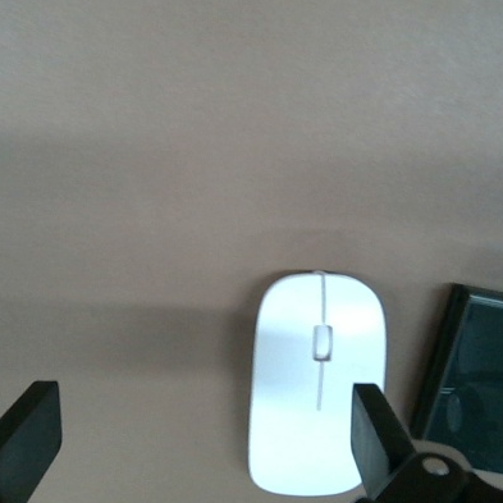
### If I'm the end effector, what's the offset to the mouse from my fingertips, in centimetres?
4.5 right, 0.7 up and 4.4 forward

